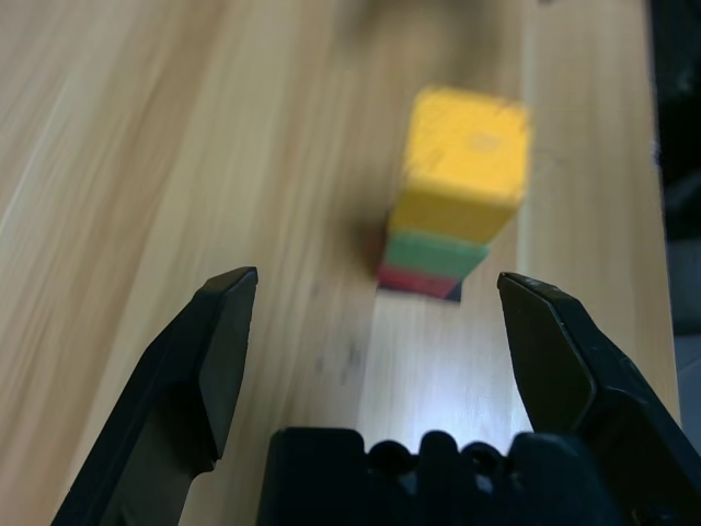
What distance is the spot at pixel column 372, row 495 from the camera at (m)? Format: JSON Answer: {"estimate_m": 0.057}
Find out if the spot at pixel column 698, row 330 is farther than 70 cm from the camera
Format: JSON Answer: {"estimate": false}
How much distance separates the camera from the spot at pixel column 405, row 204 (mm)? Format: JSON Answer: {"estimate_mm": 159}
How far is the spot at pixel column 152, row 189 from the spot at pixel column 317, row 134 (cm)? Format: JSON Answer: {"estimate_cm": 11.1}
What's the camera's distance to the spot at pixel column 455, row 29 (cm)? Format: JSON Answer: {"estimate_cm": 32.2}
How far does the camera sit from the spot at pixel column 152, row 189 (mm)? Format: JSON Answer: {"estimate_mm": 271}
